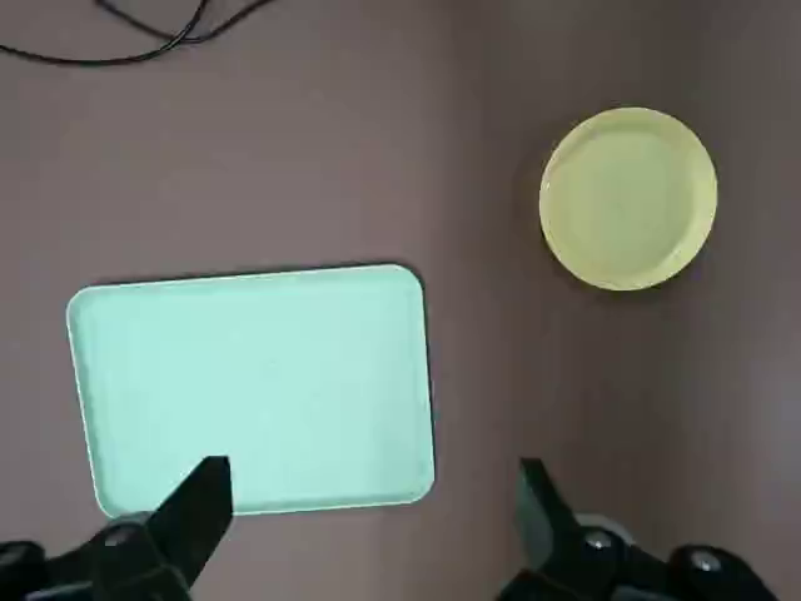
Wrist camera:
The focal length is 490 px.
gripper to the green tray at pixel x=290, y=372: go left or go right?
Left

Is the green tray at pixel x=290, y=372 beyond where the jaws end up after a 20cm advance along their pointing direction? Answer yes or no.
Yes

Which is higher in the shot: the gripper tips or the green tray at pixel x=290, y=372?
The green tray at pixel x=290, y=372

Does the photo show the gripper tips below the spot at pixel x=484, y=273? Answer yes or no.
Yes

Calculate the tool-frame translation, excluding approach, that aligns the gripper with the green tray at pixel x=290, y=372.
Left by 12.0cm / down by 6.8cm

